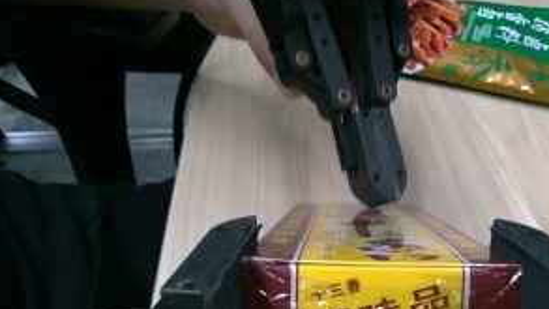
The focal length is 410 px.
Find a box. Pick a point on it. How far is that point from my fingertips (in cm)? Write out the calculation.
Where the fingertips would meet: at (365, 239), depth ≈ 11.2 cm
Box: at (375, 289), depth ≈ 7.2 cm
Forward = object depth - fingertip depth = 7.2 - 11.2 = -4.0 cm
Right of the fingertips ≈ -0.1 cm
Down from the fingertips ≈ 0.6 cm
Total distance = √(forward² + right² + down²) = √((-4.0)² + (-0.1)² + 0.6²) = 4.0 cm
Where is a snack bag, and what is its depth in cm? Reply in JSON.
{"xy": [521, 51], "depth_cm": 36.3}
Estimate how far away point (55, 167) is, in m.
1.26
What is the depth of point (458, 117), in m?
0.32
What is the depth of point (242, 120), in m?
0.32
